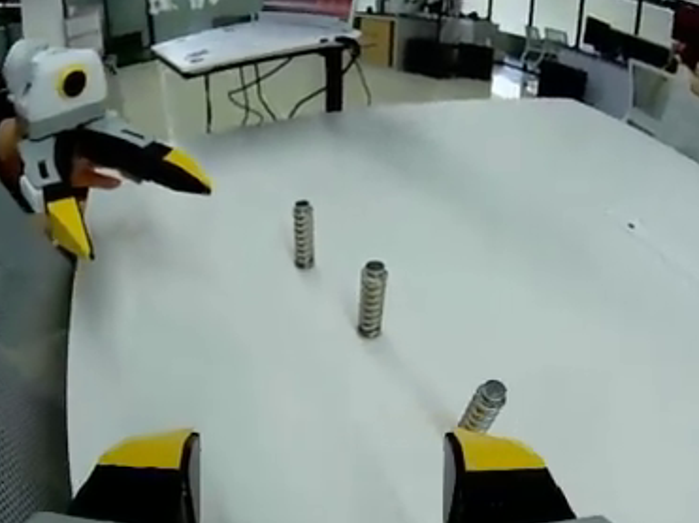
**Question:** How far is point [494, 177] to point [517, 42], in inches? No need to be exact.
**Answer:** 220 inches

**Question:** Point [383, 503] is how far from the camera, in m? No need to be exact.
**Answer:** 0.18 meters

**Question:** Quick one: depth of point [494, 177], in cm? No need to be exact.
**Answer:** 50 centimeters

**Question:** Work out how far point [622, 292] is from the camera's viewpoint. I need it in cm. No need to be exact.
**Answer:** 32 centimeters

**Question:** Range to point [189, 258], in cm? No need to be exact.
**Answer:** 34 centimeters

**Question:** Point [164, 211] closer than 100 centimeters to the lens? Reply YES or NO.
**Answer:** YES

